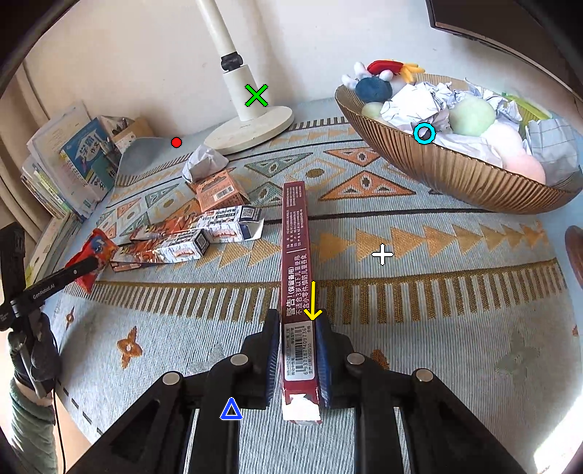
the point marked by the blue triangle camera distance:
5.3 centimeters
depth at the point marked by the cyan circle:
13.7 centimeters
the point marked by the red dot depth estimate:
42.9 centimeters
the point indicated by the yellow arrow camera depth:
10.9 centimeters
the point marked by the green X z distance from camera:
30.4 centimeters
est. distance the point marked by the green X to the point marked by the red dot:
24.9 centimeters
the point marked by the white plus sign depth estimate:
14.6 centimeters
